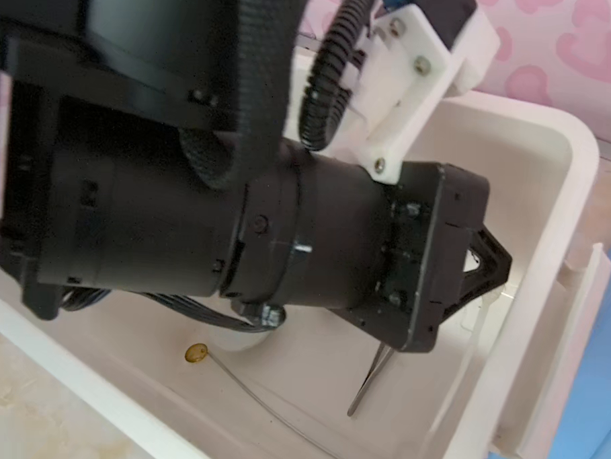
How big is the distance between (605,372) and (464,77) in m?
0.231

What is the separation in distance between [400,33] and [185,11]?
0.348ft

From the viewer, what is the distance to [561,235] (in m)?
0.188

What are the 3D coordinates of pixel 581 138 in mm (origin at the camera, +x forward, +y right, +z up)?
(212, 142, 44)

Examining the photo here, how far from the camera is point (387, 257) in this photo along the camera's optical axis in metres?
0.173

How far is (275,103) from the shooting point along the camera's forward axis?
118mm

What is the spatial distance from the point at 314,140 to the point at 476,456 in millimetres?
123

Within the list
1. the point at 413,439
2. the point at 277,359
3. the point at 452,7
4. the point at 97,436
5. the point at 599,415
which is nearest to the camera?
the point at 452,7

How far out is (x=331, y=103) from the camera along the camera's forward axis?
15.5 centimetres

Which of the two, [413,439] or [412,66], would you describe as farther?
[413,439]

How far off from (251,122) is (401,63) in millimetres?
103

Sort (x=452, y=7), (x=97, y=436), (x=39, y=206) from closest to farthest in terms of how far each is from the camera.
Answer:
(x=39, y=206), (x=452, y=7), (x=97, y=436)

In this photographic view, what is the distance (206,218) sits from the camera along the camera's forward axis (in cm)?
14.4

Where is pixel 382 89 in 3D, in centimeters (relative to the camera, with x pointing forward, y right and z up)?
(19.5, 3.4, 5.5)

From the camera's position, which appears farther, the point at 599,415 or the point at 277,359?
the point at 277,359

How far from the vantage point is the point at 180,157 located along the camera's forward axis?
14.2 centimetres

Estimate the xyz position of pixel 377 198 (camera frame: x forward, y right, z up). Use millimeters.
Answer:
(174, 29, 11)

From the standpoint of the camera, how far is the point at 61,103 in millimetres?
129

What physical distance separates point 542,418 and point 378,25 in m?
0.163

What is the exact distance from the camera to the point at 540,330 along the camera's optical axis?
171mm

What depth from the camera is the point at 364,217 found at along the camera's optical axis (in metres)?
0.168

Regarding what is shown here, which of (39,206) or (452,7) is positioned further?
(452,7)

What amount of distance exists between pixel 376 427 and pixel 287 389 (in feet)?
0.283
